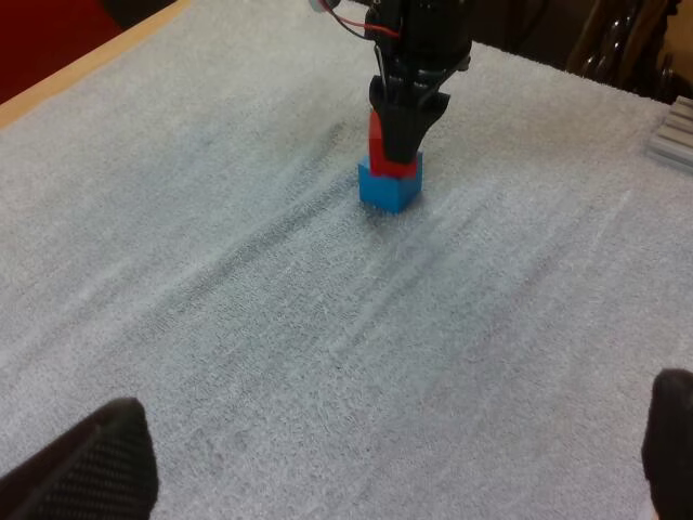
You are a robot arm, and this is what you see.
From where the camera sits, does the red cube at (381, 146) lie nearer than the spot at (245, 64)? yes
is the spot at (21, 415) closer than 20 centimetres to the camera no
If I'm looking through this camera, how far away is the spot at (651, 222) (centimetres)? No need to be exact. 53 centimetres
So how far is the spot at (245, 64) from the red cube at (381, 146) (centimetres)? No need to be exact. 28 centimetres
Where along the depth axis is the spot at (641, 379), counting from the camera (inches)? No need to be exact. 17 inches
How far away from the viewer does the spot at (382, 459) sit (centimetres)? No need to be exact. 41 centimetres
